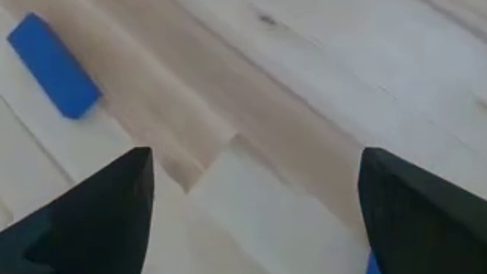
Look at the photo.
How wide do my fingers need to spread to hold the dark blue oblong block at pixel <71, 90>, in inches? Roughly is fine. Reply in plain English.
Probably around 1in.
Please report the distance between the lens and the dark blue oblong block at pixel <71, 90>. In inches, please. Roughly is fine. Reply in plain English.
It's about 12in away.
